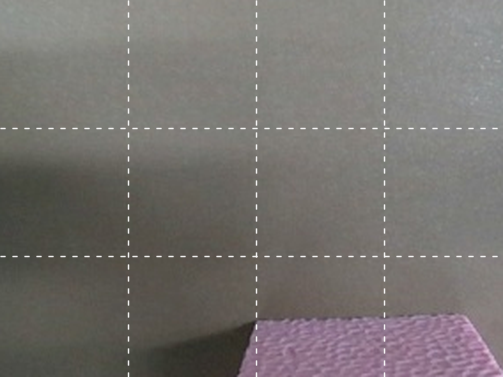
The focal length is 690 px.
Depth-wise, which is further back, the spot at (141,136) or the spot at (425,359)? the spot at (141,136)
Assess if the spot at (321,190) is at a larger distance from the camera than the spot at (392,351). yep
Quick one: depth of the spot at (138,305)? 20.0 centimeters
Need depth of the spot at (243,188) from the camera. 19.4 centimeters
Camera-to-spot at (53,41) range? 19.7 centimeters
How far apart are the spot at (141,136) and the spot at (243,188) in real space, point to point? 3.1 centimeters
